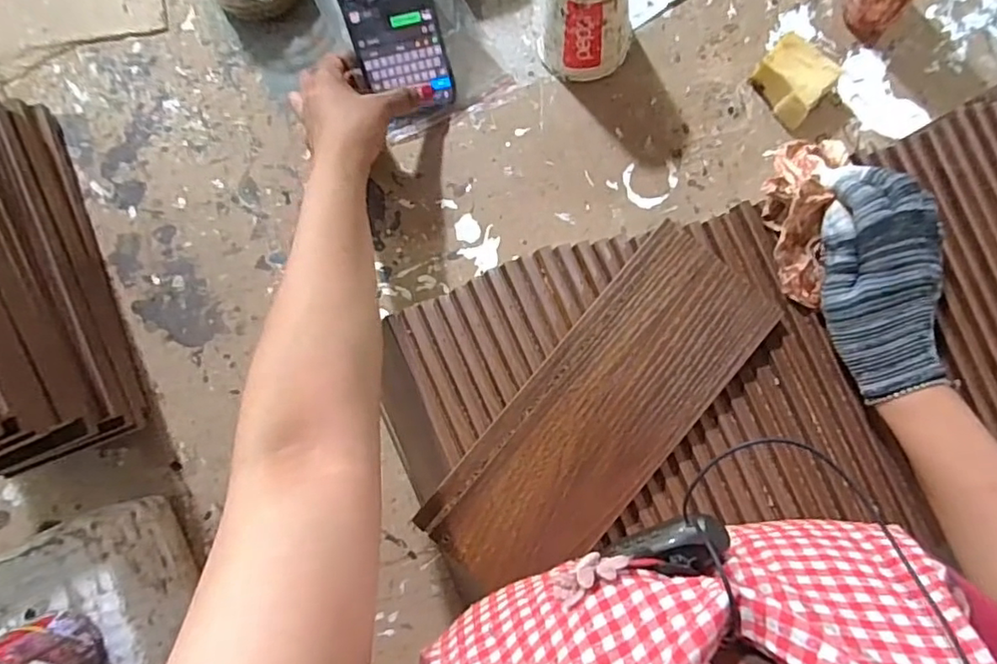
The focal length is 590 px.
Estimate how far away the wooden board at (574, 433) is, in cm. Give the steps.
Edge pixels: (724, 266), (457, 589)
True size ≈ 31.0 cm
Size in pixels = √((724 − 457)² + (589 − 266)²) = 419 px
Depth = focal length × true size ÷ size in pixels = 590 × 31.0 ÷ 419 = 43.7 cm
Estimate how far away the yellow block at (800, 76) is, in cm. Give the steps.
Edge pixels: (828, 54), (773, 117)
True size ≈ 7.7 cm
Size in pixels = √((828 − 773)² + (117 − 54)²) = 84 px
Depth = focal length × true size ÷ size in pixels = 590 × 7.7 ÷ 84 = 54.1 cm
